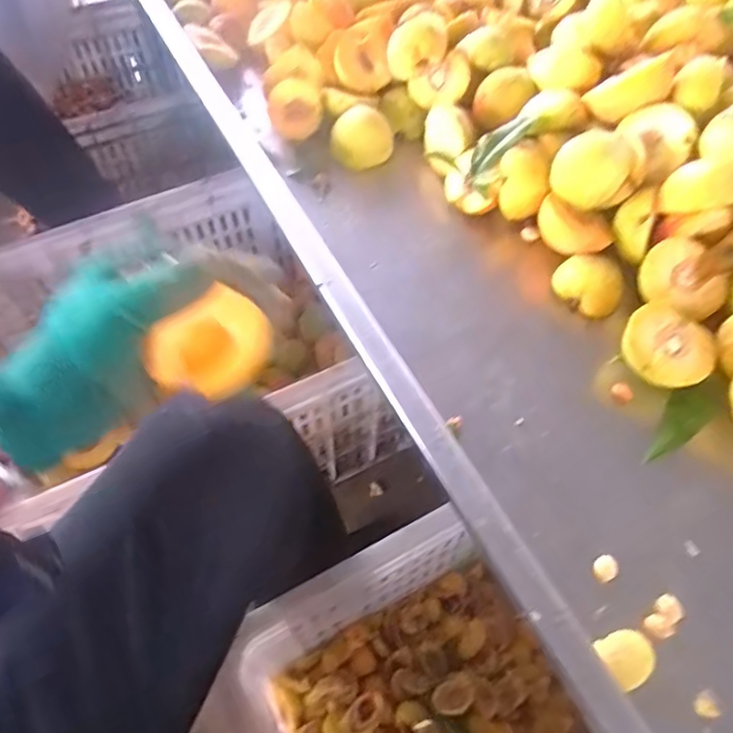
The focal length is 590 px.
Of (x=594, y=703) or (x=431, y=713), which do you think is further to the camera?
(x=431, y=713)

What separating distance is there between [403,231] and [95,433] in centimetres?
34.7

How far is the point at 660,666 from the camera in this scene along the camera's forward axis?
1.134 ft

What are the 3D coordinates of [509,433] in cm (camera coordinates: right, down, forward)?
(10.3, 4.9, 43.0)

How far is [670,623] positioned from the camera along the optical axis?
0.36m

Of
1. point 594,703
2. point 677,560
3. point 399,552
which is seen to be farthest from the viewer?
point 399,552

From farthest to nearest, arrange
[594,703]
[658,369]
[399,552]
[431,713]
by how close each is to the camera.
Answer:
[431,713] > [399,552] > [658,369] > [594,703]

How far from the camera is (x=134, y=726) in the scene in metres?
0.38

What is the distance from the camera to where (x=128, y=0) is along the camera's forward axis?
3.373 feet

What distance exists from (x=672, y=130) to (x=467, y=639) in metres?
0.53

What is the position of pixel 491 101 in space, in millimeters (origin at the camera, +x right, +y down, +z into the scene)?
(123, -260, 582)

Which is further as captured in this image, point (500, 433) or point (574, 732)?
point (574, 732)

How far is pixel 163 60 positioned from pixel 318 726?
1.10m

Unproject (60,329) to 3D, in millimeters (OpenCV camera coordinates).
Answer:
(-138, -17, 267)

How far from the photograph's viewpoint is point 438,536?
533 millimetres

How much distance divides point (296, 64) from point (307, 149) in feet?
0.34

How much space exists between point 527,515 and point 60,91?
1.12 meters

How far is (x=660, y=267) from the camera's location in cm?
47.1

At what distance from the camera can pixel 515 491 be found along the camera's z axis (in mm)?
403

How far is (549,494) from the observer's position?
0.41 metres

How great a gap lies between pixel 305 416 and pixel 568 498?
1.061 feet

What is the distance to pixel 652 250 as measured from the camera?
473 mm

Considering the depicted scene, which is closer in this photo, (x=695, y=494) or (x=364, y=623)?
(x=695, y=494)
